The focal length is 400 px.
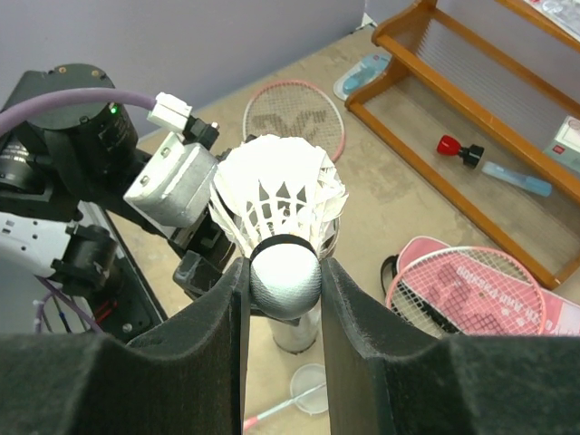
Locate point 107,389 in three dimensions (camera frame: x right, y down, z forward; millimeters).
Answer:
(-16, 15, 35)

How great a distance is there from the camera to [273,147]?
0.174 m

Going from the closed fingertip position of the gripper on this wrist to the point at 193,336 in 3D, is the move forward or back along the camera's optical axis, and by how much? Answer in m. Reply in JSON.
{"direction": "back", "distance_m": 0.074}

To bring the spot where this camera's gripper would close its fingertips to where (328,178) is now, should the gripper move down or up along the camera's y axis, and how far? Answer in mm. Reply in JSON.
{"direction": "up", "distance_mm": 35}

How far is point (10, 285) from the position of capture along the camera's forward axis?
630 millimetres

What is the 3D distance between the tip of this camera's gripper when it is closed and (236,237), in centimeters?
2.6

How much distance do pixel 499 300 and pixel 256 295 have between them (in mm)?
571

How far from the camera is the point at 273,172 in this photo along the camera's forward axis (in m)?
0.166

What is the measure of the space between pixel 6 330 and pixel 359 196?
60.8 cm

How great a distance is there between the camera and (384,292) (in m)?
0.623

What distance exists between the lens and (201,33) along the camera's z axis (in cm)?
73.7

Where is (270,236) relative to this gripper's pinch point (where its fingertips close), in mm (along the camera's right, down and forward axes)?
(-6, -11, -2)

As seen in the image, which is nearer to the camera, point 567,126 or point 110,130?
point 110,130

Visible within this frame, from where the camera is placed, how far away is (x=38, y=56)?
599 millimetres

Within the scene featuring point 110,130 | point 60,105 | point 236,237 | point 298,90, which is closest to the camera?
point 236,237

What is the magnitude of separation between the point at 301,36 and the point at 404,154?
377 mm

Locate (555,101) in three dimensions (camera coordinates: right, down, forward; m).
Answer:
(0.420, -0.184, 0.617)

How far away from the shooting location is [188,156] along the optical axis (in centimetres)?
21.5

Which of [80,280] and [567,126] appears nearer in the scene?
[80,280]

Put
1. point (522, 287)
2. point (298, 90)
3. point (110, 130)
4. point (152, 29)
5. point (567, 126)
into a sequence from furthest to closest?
point (298, 90), point (152, 29), point (522, 287), point (567, 126), point (110, 130)

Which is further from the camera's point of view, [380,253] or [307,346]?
[380,253]

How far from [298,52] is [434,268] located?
0.595 meters

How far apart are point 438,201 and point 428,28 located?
337 millimetres

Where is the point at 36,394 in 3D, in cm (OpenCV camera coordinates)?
(-2.0, 1.4, 3.1)

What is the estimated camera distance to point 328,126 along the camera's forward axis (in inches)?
30.95

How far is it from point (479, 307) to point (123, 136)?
1.781 feet

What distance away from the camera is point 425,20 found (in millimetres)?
726
